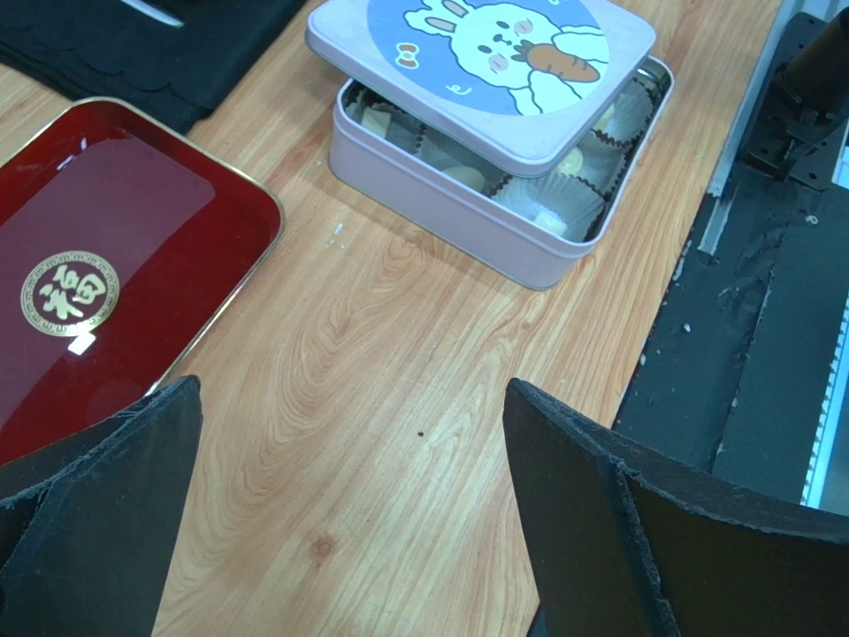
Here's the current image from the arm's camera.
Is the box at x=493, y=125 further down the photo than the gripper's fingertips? no
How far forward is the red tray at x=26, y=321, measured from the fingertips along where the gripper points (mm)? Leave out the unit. 129
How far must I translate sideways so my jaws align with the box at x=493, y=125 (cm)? 8 right
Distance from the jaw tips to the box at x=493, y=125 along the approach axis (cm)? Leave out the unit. 23
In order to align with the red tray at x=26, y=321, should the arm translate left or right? left
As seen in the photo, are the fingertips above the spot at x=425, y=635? yes
